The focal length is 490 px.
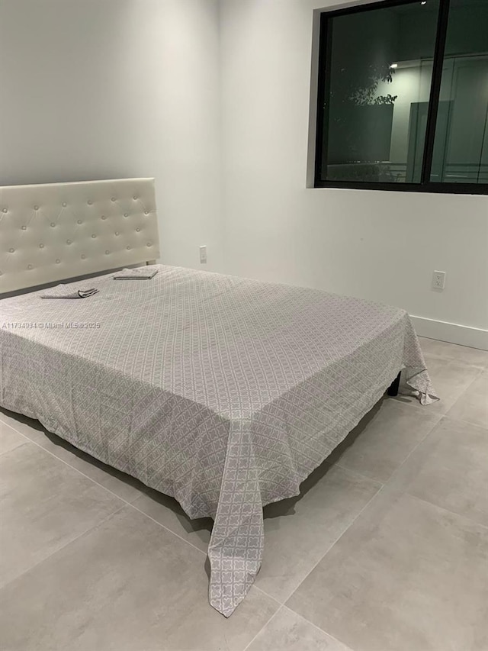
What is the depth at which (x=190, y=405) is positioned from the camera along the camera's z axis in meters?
1.53

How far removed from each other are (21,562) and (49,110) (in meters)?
2.38

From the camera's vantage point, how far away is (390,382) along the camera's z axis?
7.63 ft

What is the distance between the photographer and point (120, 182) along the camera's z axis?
3133 mm

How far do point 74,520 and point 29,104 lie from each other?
2.22 metres

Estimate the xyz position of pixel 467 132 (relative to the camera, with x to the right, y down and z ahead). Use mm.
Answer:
(1441, -1242, 3133)

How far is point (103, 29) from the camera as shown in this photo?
2951 millimetres

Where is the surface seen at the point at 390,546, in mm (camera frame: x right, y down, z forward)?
(474, 718, 1580)

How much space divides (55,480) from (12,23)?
7.62ft

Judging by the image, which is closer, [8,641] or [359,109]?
[8,641]

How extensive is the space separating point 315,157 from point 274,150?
319 mm

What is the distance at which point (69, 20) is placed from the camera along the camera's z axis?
2.77 meters

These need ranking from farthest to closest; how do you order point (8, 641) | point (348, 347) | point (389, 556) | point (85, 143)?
point (85, 143) → point (348, 347) → point (389, 556) → point (8, 641)

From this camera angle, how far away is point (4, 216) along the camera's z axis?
2.61 metres

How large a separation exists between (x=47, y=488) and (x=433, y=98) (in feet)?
9.99

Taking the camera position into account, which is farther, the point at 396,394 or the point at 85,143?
the point at 85,143

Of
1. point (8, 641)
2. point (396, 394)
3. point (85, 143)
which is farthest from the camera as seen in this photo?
point (85, 143)

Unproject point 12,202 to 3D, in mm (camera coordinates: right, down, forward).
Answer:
(-1245, -661, 2619)

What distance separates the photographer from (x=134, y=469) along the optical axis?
5.84 feet

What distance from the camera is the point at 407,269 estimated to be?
3299 mm

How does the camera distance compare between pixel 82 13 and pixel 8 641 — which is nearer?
pixel 8 641

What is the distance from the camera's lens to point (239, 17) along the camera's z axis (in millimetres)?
3553

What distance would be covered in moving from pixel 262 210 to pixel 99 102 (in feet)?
4.70
